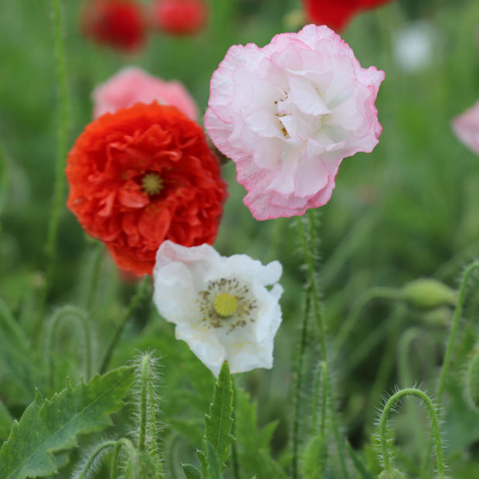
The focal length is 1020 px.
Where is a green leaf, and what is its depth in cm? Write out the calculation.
Location: (219, 419)
Edges: (205, 475), (226, 362)
Size in pixels = √((226 − 205)² + (475 − 362)²) = 115 px
True size ≈ 3.9 cm
Depth = focal length × true size / size in pixels = 1020 × 3.9 / 115 = 34.6 cm
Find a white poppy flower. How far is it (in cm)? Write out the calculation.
Location: (219, 304)
Edges: (159, 249), (272, 351)
Size in pixels = √((272 − 159)² + (351 − 249)²) = 152 px
True size ≈ 5.5 cm
Depth = focal length × true size / size in pixels = 1020 × 5.5 / 152 = 36.9 cm
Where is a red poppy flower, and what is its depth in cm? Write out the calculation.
Location: (144, 184)
Edges: (101, 116), (186, 246)
Size in pixels = √((186 − 101)² + (246 − 116)²) = 155 px
True size ≈ 5.8 cm
Depth = focal length × true size / size in pixels = 1020 × 5.8 / 155 = 38.2 cm
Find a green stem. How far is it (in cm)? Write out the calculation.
Location: (123, 322)
Edges: (100, 372), (147, 276)
Size in pixels = √((147 − 100)² + (372 − 276)²) = 107 px
True size ≈ 4.3 cm
Depth = focal length × true size / size in pixels = 1020 × 4.3 / 107 = 41.0 cm
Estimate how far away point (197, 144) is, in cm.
38.3
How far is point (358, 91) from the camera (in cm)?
34.6
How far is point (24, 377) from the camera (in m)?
0.43
